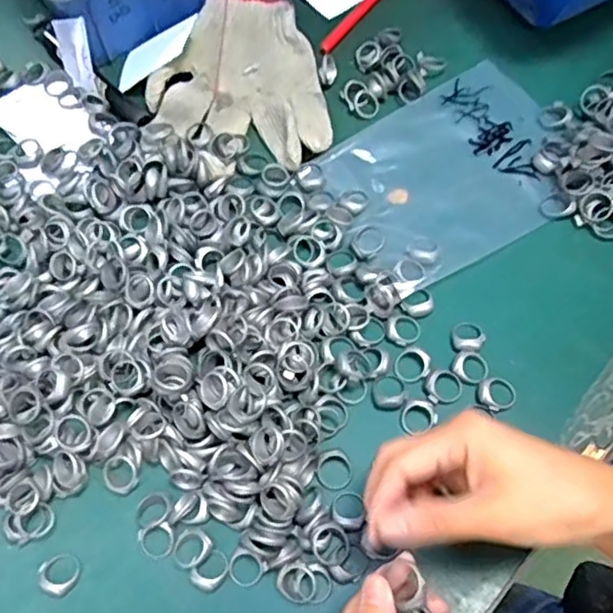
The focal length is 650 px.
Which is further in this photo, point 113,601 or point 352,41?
point 352,41

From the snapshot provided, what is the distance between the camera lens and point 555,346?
428mm

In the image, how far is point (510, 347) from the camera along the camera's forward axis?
0.43m

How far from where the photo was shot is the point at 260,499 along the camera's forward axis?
37.2 centimetres

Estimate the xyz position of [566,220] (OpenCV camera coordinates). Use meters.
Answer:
(0.187, -0.060, 0.473)

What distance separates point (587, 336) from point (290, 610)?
26.3 centimetres

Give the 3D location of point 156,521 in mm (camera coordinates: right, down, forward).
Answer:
(-90, 129, 377)

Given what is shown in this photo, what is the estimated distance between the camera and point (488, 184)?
0.50m

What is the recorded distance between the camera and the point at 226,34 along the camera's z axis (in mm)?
585

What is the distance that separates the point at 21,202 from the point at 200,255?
0.15 metres

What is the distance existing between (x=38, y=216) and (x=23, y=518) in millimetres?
224

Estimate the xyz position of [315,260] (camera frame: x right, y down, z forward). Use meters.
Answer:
(0.007, -0.031, 0.467)

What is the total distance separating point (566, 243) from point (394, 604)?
0.963ft

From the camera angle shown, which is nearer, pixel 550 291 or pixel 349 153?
pixel 550 291

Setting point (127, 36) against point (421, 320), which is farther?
point (127, 36)

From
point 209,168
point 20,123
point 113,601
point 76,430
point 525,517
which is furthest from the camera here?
point 20,123

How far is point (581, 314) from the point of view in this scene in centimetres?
44.2

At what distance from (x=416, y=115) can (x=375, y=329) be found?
0.20 m

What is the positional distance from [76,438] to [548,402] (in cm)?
30.0

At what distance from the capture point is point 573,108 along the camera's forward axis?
53.1 cm

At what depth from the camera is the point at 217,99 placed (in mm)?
539

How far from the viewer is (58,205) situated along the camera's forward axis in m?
0.50

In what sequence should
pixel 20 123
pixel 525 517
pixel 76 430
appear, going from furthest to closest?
pixel 20 123 → pixel 76 430 → pixel 525 517
